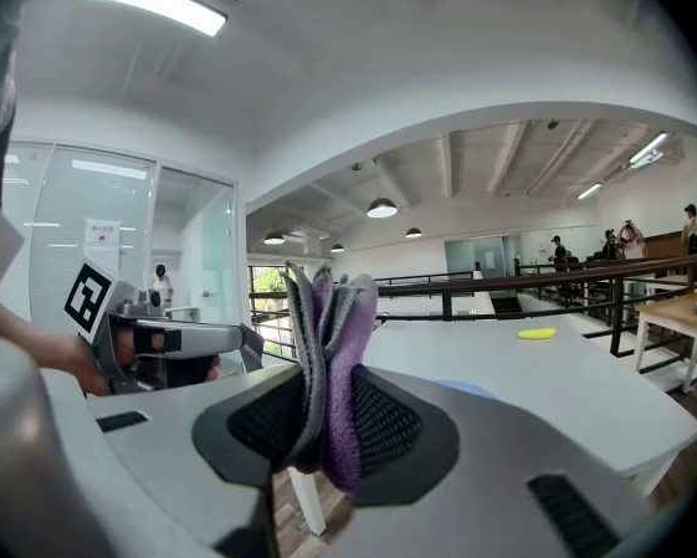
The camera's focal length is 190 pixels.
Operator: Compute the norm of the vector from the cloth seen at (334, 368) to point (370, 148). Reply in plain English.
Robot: A string stretched from the cloth seen at (334, 368) to point (370, 148) would measure 184cm.
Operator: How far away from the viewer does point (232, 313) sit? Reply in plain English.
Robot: The distance from the camera to point (232, 313) is 203cm.
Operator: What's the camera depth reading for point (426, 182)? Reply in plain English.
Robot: The camera is separated from point (426, 182) by 506cm.
